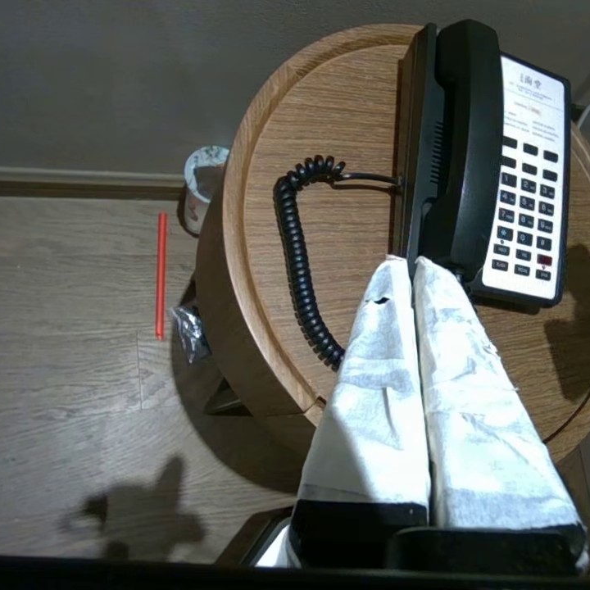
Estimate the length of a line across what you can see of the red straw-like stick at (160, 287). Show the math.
Physical size ≈ 23.1 cm
Opposite edges: (158, 339), (163, 212)
Apparent size = √((163 - 158)² + (339 - 212)²) = 127 px
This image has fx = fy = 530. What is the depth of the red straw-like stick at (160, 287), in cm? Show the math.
Distance from the camera = focal length · physical size / apparent size = 530 · 23.1 / 127 = 96.4 cm
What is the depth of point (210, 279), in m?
0.41
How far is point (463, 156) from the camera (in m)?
0.38
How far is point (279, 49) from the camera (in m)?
0.62
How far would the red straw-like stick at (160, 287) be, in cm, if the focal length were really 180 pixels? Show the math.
Distance from the camera = focal length · physical size / apparent size = 180 · 23.1 / 127 = 32.7 cm
